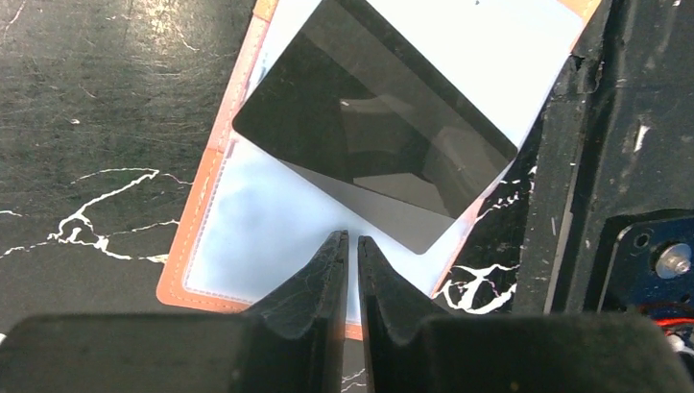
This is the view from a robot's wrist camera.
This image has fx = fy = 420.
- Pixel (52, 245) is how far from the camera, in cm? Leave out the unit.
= 13.8
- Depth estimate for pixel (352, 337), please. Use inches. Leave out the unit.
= 7.0
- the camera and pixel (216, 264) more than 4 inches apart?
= Yes.
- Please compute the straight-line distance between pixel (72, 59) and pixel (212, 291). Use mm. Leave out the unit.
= 88
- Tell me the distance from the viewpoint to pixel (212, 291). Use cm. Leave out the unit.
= 15.6
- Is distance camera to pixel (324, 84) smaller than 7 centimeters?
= No.
